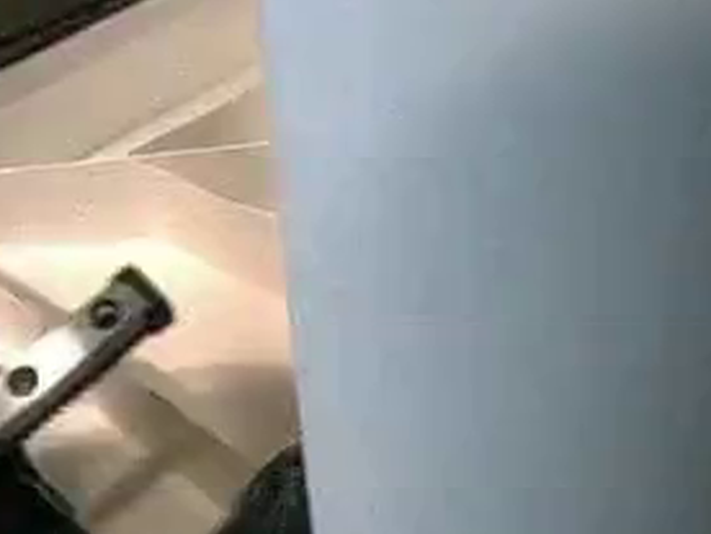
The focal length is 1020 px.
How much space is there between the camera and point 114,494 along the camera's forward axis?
312mm

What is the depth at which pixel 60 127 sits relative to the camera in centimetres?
54.1

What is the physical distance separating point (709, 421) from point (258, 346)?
31.5 cm

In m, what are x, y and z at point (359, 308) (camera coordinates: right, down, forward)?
(0.000, 0.002, 0.056)

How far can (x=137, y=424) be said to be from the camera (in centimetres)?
33.3

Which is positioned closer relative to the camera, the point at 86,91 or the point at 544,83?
the point at 544,83

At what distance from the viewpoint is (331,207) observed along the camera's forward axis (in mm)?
55

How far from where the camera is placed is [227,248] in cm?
40.7

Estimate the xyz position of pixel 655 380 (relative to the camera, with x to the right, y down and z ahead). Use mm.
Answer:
(15, 6, 49)

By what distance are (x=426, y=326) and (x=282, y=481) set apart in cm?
3.5

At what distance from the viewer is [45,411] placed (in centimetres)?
21.7

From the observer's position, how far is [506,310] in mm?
50

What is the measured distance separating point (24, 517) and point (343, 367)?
180mm

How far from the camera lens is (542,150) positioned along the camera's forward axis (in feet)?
0.155

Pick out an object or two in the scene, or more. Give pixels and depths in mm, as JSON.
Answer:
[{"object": "leg", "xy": [671, 300], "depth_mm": 48}]

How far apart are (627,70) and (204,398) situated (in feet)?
0.996

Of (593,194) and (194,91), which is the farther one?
(194,91)
